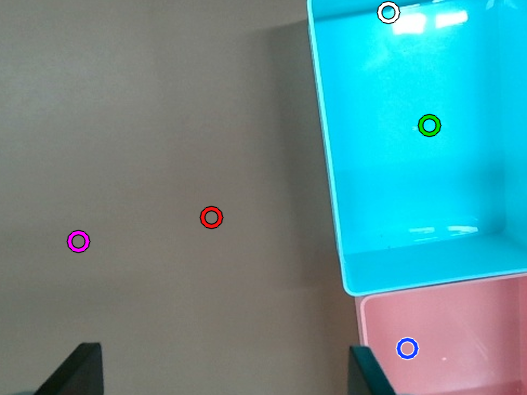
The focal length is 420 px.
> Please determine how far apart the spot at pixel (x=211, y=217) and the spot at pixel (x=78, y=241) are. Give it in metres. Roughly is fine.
Roughly 0.18 m.
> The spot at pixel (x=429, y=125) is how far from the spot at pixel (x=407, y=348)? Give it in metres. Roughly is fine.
It comes to 0.30 m.
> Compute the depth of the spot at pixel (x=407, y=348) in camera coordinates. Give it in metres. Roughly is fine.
It's roughly 0.58 m from the lens.
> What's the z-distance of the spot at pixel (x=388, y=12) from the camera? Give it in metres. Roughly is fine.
Estimated at 0.49 m.
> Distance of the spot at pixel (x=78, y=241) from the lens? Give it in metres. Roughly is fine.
Close to 0.55 m.
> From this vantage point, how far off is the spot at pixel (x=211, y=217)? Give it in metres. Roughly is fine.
0.54 m, roughly.
